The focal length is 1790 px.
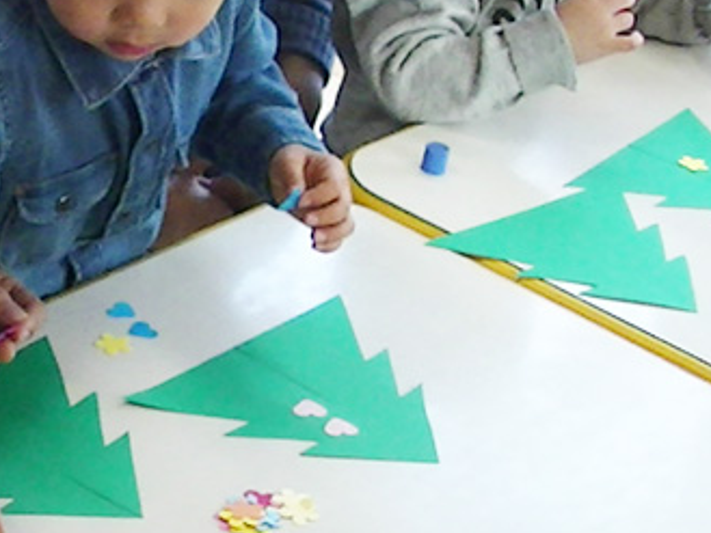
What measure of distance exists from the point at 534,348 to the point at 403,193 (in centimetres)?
25

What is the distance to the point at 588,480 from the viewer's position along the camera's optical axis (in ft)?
4.28

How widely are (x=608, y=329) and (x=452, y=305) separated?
125 millimetres

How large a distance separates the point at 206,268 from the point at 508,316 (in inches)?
9.7

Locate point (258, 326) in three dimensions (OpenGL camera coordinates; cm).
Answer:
(-8, -5, -140)

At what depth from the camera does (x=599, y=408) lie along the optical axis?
1386 millimetres

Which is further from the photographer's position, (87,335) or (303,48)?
(303,48)

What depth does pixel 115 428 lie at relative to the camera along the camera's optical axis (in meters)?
1.25

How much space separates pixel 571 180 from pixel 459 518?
57 centimetres

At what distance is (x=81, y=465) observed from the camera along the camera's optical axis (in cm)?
120

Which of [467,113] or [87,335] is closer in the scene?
[87,335]

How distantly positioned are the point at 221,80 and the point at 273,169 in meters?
0.11

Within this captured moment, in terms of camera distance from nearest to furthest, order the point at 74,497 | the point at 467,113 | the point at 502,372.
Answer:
the point at 74,497 → the point at 502,372 → the point at 467,113

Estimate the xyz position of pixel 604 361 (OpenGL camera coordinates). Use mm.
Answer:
(191, -74, -1443)

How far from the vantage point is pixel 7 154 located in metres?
1.34

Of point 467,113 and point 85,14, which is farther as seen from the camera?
point 467,113

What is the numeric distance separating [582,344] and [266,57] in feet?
1.24

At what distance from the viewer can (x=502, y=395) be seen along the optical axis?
1377 mm

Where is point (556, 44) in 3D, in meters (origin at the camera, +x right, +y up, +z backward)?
(0.20, 0.22, -1.82)

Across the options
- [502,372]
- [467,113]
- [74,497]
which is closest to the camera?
[74,497]

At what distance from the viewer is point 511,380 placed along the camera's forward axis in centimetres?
140

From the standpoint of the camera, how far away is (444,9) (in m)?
1.79

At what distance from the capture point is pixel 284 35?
1.94 m
